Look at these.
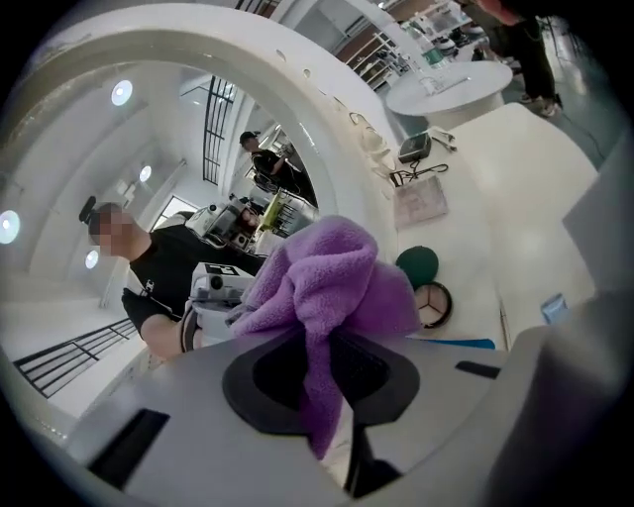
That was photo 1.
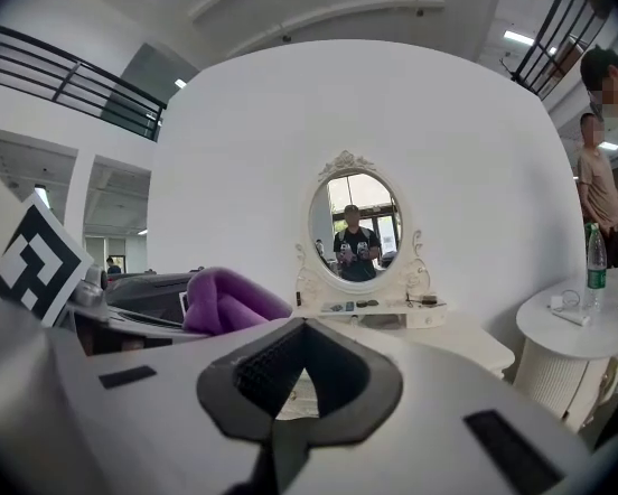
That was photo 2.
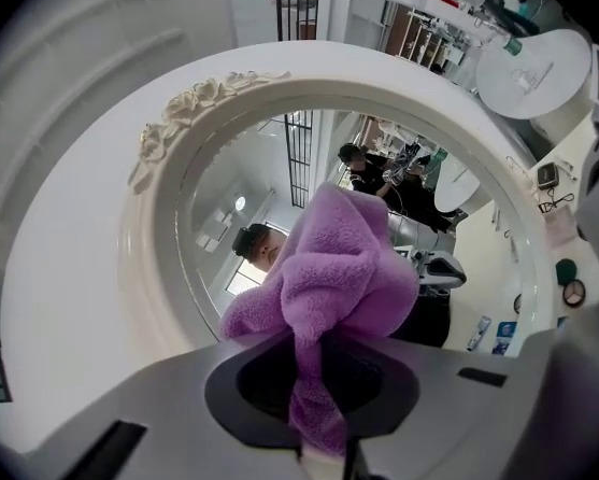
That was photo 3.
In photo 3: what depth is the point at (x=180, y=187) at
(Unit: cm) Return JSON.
{"answer_cm": 15.2}
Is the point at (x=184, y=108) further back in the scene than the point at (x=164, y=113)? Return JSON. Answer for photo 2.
{"answer": false}
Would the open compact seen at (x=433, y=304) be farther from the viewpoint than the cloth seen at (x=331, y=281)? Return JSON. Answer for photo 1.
{"answer": true}
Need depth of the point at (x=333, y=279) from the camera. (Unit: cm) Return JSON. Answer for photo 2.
{"answer_cm": 82.8}
